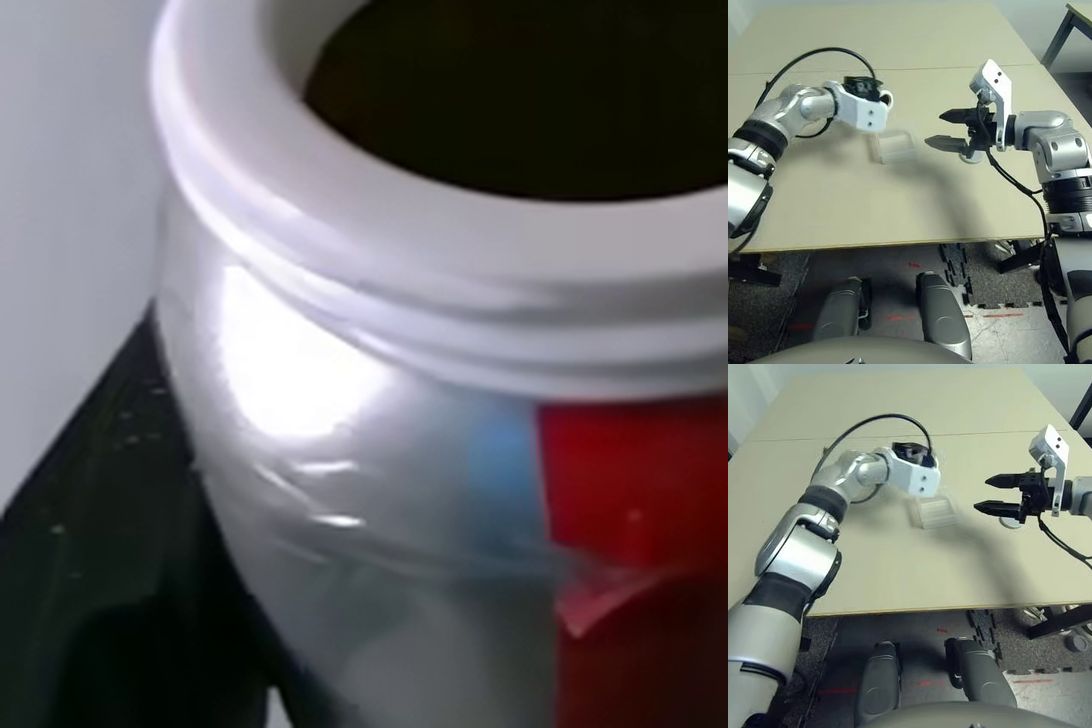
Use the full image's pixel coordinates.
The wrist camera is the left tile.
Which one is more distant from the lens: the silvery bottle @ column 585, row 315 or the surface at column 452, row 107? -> surface at column 452, row 107
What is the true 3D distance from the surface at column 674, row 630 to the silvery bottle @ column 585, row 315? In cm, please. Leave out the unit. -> 2.0
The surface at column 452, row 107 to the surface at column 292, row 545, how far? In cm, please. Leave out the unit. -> 3.5
